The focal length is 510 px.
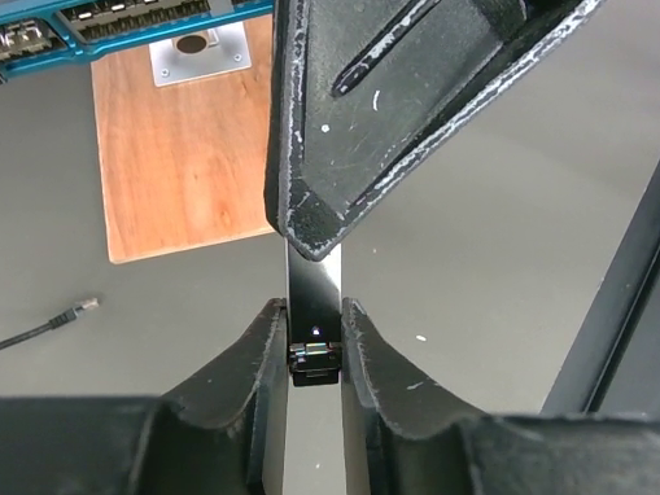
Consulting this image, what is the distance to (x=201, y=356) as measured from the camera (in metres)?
0.451

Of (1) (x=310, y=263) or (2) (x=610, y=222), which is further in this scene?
(2) (x=610, y=222)

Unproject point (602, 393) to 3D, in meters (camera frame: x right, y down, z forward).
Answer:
(0.236, 0.127, 0.445)

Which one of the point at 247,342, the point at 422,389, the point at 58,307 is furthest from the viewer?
the point at 58,307

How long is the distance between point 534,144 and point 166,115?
0.365m

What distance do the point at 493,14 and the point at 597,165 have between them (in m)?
0.450

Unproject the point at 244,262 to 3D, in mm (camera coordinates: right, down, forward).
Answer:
(-80, 14, 471)

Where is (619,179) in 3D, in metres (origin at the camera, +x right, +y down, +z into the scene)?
(0.279, -0.066, 0.495)

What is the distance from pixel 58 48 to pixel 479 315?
383 millimetres

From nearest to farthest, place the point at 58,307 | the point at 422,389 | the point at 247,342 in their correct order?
the point at 422,389, the point at 247,342, the point at 58,307

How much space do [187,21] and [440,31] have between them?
160 millimetres

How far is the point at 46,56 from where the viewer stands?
0.223m

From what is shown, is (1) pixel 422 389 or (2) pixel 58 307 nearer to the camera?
(1) pixel 422 389

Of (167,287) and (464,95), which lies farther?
(167,287)

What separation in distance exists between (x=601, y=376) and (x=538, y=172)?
195mm

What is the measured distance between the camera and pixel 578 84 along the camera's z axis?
1.704 ft

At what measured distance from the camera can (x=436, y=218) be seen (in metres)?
0.484

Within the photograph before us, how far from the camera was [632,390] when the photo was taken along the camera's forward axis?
442mm

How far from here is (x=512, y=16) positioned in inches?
4.36

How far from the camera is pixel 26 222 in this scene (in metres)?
0.482

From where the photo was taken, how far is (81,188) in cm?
48.9

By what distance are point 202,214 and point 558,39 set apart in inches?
15.96

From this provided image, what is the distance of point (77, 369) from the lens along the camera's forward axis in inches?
17.66
